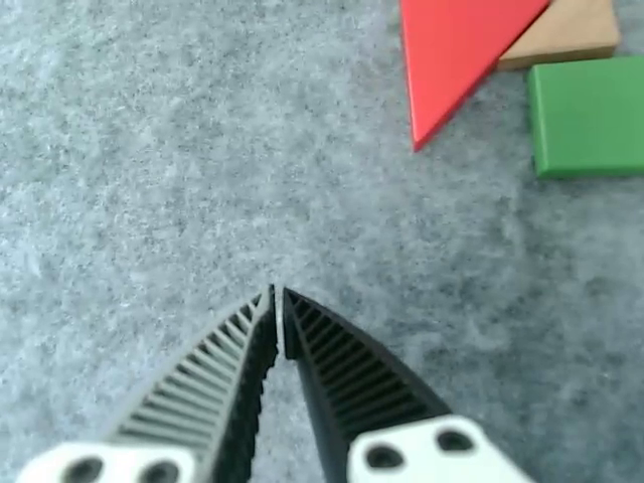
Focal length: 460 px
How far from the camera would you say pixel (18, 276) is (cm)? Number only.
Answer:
16.1
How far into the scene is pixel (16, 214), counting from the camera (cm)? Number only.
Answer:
16.6
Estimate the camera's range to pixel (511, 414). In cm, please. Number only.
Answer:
13.3
